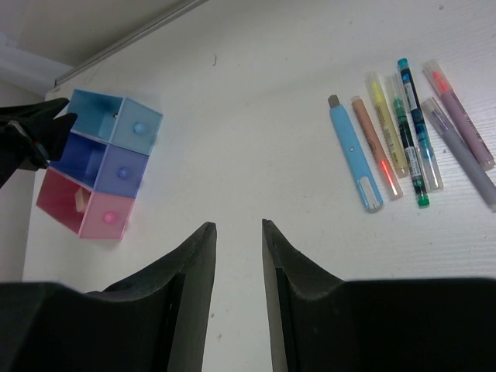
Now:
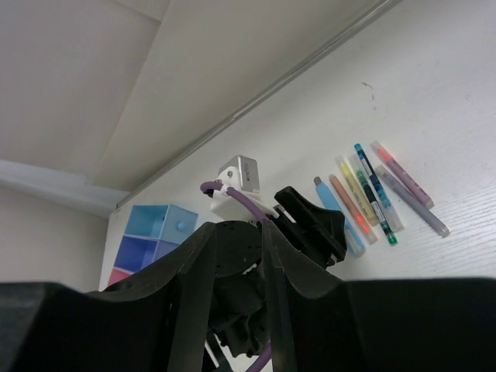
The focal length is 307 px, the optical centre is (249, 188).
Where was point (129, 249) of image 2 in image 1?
[69, 146]
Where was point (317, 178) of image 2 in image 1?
[333, 97]
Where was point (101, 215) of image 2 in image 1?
[34, 91]
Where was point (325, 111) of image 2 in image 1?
[362, 0]
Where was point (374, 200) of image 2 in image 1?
[411, 145]
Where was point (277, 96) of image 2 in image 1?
out of view
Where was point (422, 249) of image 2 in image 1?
[461, 222]
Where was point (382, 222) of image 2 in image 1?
[416, 177]
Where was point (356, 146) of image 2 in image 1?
[402, 61]
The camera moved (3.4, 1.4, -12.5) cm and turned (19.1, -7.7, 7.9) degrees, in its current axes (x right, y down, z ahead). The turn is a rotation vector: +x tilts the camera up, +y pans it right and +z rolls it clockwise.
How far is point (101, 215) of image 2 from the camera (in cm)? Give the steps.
Same point in image 1: (34, 91)
Lens distortion: small
Without the rotation = (34, 91) rotated by (-19.1, 7.7, -7.9) degrees = (93, 224)
Parallax in y = 224 - 215 = 9 px, too small to triangulate
Estimated depth: about 103.7 cm
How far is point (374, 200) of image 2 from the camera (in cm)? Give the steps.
Same point in image 1: (411, 145)
Lens distortion: small
Without the rotation = (411, 145) rotated by (-19.1, 7.7, -7.9) degrees = (467, 222)
Parallax in x = 467 - 374 = 93 px
Pixels from centre = 467 - 249 = 218 px
Depth = (focal length * move right - pixels from centre * move ahead) / parallax = (307 * 3.4 - 218 * (-12.5)) / 93 = (1043.8 - (-2725)) / 93 = 3768.8 / 93 = 40.5 cm
